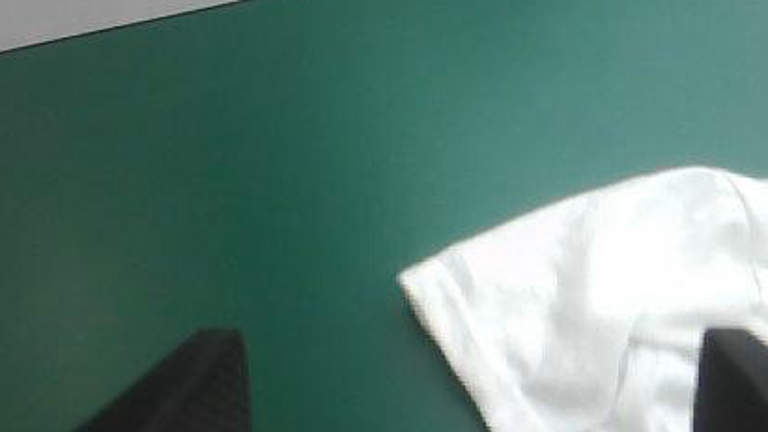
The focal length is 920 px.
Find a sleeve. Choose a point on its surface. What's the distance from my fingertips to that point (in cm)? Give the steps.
Where the fingertips would meet: pixel (481, 393), depth ≈ 12.0 cm
Sleeve: pixel (533, 307), depth ≈ 39.9 cm
Ahead = object depth - fingertip depth = 39.9 - 12.0 = 27.9 cm
Right of the fingertips ≈ 2.6 cm
Down from the fingertips ≈ 3.6 cm
Straight-line distance = sqrt(ahead^2 + right^2 + down^2) = sqrt(27.9^2 + 2.6^2 + 3.6^2) = 28.3 cm
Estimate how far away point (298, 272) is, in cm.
42.6
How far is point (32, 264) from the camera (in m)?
0.443
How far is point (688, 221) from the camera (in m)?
0.409
